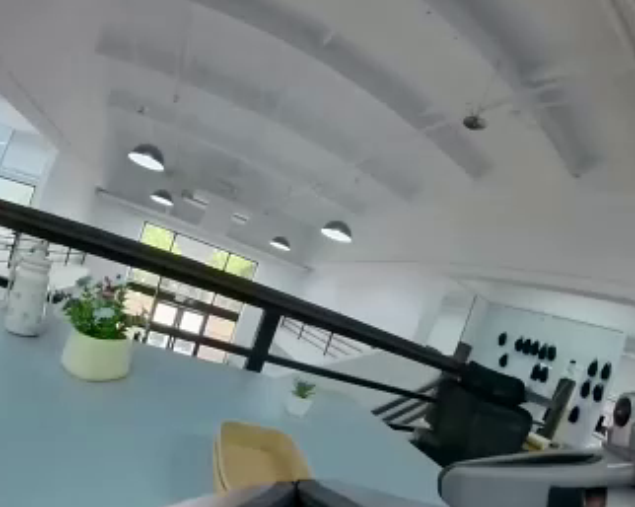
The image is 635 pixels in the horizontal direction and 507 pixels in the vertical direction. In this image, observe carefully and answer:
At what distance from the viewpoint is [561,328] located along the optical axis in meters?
4.34

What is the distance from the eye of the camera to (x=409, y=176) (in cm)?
508.8

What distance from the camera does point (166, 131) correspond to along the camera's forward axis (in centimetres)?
508.0

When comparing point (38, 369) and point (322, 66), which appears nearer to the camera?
point (38, 369)

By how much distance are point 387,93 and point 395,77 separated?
27.7cm

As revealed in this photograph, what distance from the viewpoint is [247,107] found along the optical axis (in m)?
4.53

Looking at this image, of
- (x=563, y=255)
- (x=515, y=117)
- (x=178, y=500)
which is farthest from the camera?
(x=563, y=255)

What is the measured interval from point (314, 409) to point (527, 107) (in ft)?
11.60

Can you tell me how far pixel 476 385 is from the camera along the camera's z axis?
1.36m

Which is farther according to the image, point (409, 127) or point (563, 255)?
point (409, 127)

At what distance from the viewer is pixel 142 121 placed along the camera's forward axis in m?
5.18

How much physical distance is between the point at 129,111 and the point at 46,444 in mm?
6165

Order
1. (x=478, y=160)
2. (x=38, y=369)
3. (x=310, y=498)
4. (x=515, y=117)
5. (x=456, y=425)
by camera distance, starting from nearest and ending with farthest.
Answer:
(x=310, y=498)
(x=38, y=369)
(x=456, y=425)
(x=515, y=117)
(x=478, y=160)

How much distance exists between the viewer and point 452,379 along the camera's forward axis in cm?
141.7

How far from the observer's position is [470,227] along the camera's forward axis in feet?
15.36

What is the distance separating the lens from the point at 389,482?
0.44m

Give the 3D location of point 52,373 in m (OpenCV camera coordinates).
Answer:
(-0.458, 0.180, 0.371)

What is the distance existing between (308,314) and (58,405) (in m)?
0.82

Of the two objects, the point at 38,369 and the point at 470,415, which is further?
the point at 470,415

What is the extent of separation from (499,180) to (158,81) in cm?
530.3

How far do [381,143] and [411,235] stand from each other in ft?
5.94

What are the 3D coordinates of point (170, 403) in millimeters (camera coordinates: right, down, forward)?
(-270, 263, 455)

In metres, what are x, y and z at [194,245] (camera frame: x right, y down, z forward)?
(-2.780, -0.258, 6.552)
